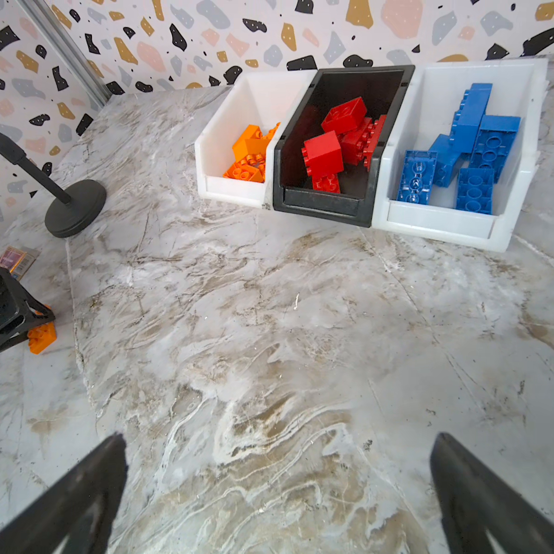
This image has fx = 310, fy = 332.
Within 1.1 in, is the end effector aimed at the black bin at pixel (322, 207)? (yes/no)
no

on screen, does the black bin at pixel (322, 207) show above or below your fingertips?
Above.

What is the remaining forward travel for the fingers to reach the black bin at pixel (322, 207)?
0.283 m.

